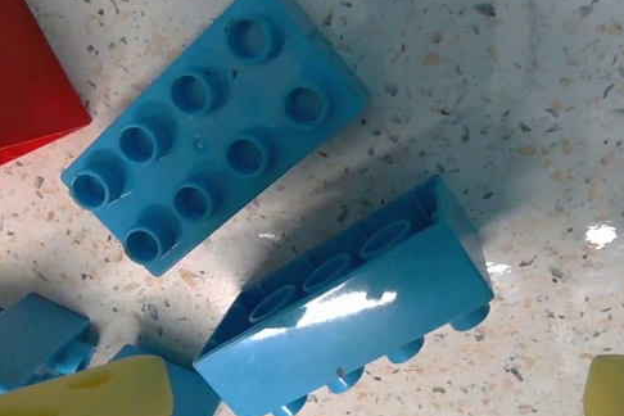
Estimate the vertical offset, in the tool frame, from the end-effector axis to the blue brick at [260, 89].
4.7 centimeters up
Estimate the vertical offset, in the tool frame, from the end-effector axis to the light blue lego at [399, 275].
1.6 centimeters up
Question for the scene: gripper goes 7.4 centimeters ahead in its facing direction — is the blue brick at [260, 89] still beyond it? Write 1 for yes and 0 for no.
0
Tell me the sideways distance I'd have to cover to line up with the light blue lego at [399, 275].
0.4 centimeters right
Is the blue brick at [260, 89] positioned to the left or right of the gripper in this frame?
left
